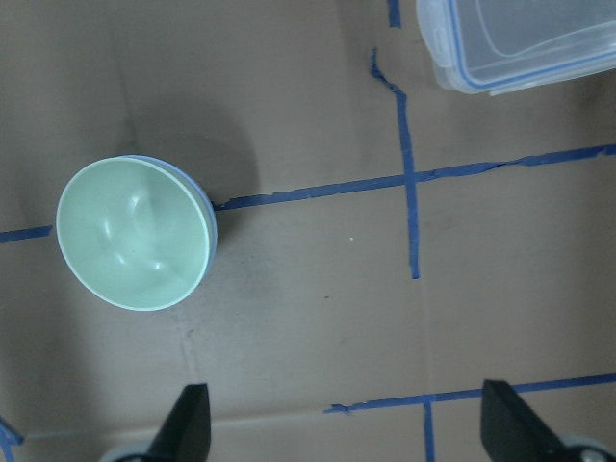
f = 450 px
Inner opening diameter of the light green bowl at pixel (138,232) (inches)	4.9 inches
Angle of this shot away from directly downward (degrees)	14°
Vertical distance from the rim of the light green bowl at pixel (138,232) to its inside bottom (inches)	2.4 inches
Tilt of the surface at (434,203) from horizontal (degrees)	0°
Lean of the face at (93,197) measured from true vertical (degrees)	26°
